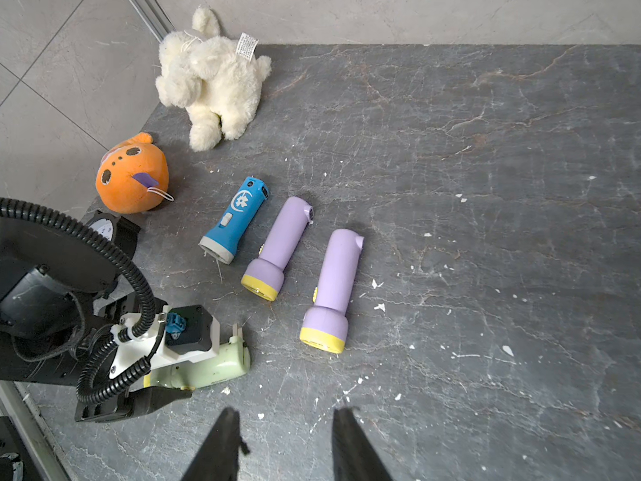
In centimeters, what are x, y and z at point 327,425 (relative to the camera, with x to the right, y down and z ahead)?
(0.5, 16.9, 29.1)

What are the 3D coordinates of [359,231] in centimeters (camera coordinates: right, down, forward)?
(4.3, -0.9, 36.4)

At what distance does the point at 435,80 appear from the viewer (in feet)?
1.365

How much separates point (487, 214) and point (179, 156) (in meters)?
0.493

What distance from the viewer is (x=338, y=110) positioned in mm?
449

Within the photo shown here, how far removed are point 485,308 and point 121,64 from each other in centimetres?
79.1

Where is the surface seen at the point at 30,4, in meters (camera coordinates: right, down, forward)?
(-0.501, -0.381, 0.474)

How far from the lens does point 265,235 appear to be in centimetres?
40.3

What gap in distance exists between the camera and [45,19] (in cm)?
49.6

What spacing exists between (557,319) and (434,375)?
0.363ft

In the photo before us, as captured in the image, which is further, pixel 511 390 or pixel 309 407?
pixel 309 407

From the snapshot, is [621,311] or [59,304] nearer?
[59,304]

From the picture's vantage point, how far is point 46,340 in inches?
7.44

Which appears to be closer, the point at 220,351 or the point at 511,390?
the point at 511,390

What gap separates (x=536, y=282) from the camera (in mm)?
292

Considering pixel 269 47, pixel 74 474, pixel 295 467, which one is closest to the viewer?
pixel 295 467

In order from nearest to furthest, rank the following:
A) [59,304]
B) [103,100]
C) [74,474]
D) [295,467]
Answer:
[59,304], [295,467], [74,474], [103,100]

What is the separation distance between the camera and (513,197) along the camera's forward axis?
32.8 cm

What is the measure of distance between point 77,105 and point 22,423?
1.793ft

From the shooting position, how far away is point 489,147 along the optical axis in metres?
0.357

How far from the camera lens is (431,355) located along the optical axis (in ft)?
0.957

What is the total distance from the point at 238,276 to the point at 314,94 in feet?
0.957

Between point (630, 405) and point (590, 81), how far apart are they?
296 millimetres
